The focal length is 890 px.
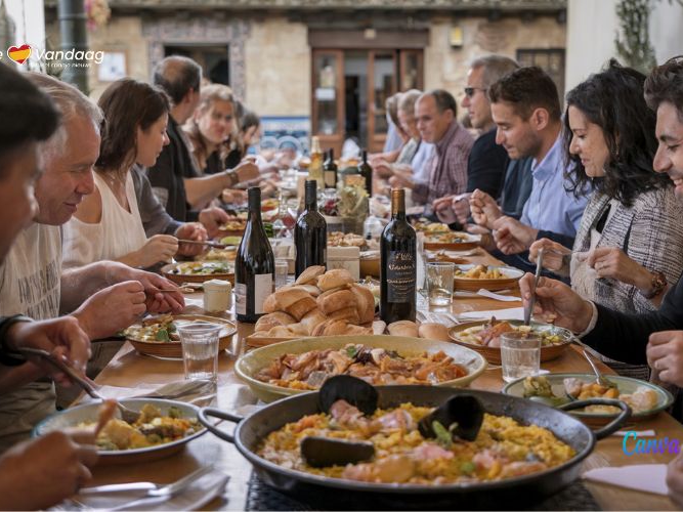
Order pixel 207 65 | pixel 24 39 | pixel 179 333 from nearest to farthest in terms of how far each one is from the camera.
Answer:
pixel 179 333, pixel 24 39, pixel 207 65

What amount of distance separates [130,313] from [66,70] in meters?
4.95

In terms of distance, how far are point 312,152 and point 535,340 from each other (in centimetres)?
415

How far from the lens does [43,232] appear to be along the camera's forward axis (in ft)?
7.90

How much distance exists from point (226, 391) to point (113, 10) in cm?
1606

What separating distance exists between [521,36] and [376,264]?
15061 millimetres

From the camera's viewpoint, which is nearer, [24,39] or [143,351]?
[143,351]

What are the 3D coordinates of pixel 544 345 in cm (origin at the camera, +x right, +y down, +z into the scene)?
(48, 21, 211)

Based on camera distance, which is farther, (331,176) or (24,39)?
(24,39)

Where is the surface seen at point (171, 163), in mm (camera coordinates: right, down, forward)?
(-993, -542, 5181)

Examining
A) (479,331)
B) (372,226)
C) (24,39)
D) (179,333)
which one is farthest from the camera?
(24,39)

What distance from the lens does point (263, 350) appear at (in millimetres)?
1933

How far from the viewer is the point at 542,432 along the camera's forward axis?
1394 mm

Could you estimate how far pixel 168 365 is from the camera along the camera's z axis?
2090 millimetres

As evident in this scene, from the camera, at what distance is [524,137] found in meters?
4.61

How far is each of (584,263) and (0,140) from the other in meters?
2.03

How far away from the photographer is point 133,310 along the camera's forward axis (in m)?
2.21

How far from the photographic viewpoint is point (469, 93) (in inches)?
249

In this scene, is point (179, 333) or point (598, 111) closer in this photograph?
point (179, 333)

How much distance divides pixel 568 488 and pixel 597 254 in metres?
1.41

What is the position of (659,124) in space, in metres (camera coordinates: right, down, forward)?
(0.84, -0.35, 2.38)

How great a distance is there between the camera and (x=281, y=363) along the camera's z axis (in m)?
1.90

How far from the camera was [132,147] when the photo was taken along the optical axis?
3.64 meters
